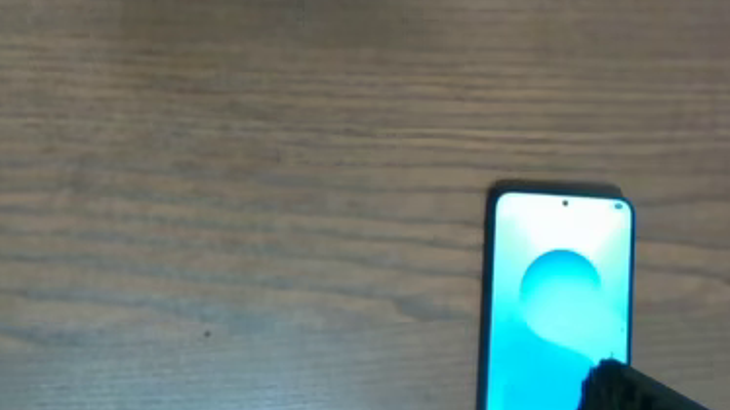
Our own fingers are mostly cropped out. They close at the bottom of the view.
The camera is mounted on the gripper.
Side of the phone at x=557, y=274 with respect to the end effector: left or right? right
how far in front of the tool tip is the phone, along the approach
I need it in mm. 184
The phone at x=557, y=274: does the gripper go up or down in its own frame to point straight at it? down
